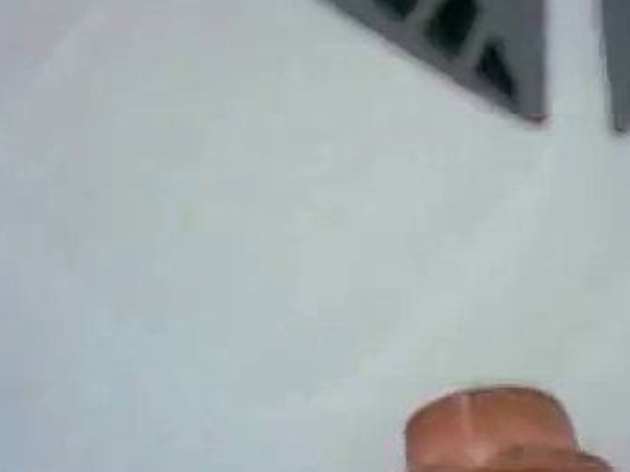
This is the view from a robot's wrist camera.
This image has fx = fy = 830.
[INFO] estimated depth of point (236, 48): 161 mm
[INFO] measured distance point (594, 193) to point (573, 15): 38 mm
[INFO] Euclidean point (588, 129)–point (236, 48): 71 mm
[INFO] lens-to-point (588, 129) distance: 169 mm
